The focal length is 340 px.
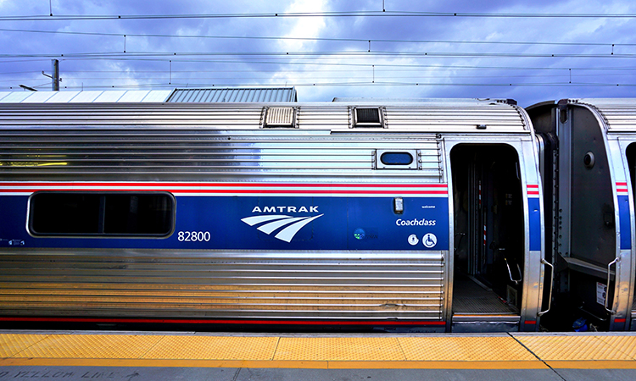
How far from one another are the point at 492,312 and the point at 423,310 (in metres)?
0.99

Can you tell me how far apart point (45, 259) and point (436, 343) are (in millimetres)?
4468

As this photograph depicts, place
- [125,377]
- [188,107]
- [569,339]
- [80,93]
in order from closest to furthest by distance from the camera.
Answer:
[125,377] → [569,339] → [188,107] → [80,93]

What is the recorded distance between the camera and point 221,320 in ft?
12.9

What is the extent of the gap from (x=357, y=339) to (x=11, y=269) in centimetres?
407

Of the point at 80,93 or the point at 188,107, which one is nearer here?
the point at 188,107

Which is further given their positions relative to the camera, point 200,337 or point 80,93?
point 80,93

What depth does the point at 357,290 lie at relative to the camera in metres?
3.84

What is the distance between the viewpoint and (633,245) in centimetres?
378

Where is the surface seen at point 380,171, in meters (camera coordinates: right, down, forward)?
(0.72, -0.22, 3.92)

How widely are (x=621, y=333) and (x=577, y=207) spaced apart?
1.47 m

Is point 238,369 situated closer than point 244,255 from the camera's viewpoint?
Yes

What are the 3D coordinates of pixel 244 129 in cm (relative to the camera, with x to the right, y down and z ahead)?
(-87, -72, 402)

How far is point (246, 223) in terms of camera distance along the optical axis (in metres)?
3.89

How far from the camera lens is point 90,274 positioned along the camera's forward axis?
3891 millimetres

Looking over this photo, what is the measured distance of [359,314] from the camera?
3.88 m

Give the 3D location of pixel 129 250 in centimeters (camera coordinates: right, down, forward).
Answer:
(-218, 69, 390)

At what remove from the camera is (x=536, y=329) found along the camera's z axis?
402cm

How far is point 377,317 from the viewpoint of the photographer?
3.88 metres

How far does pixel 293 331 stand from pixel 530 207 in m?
3.10

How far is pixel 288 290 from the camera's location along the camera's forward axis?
3.86m

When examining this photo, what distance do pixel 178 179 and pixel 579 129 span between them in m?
4.97

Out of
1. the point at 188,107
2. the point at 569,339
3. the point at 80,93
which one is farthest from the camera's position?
the point at 80,93
